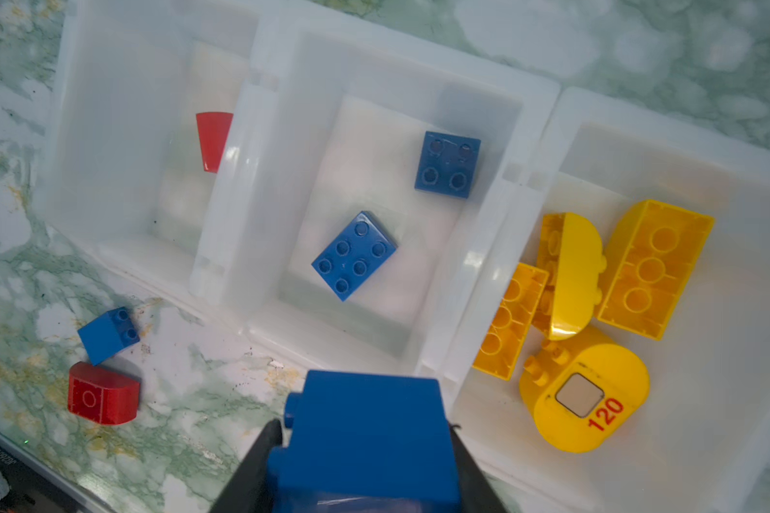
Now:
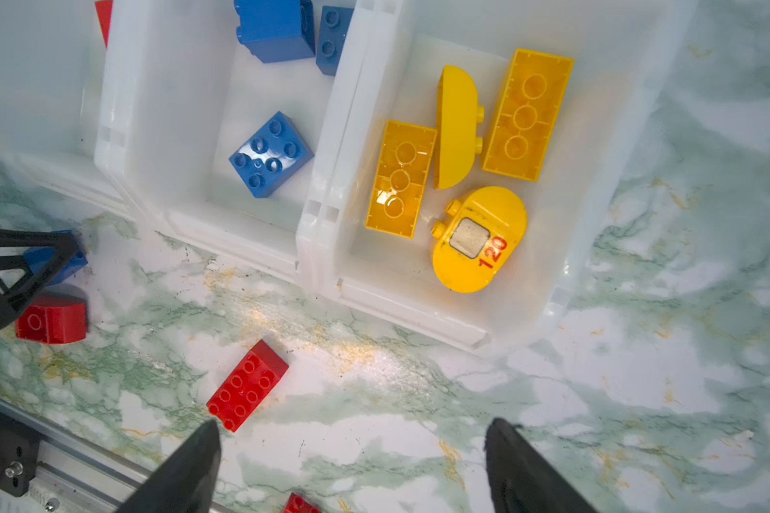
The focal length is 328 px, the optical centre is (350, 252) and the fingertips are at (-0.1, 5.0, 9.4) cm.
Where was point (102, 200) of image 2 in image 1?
[175, 296]
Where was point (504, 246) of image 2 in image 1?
[620, 410]
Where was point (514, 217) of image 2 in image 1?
[634, 380]
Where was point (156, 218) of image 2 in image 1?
[235, 331]
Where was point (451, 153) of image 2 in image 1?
[567, 306]
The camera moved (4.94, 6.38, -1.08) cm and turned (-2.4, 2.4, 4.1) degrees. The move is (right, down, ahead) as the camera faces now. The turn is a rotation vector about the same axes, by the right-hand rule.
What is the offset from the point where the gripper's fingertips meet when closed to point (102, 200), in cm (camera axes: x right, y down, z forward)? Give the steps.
Same point in image 1: (175, 296)
Lens distortion: small
Corrected for the turn = (175, 296) rotated by (2.4, -2.4, -4.1) degrees = (161, 296)
Shift in y = 296 - 200 = 96 px
Pixels from centre = 296 - 252 = 44 px
Depth = (focal length × move down - pixels from centre × move ahead) / shift = (328 × 6.38 - 44 × (-1.08)) / 96 = (2092.64 - (-47.52)) / 96 = 2140.16 / 96 = 22.3 cm
Right of the camera ≈ -17.1 cm
Down from the camera ≈ -3.3 cm
From the fingertips = (right, down, depth) - fingertips = (-17.1, -3.3, 22.3) - (-0.1, 5.0, 9.4) = (-17.0, -8.3, 12.9) cm
Between the fingers? no
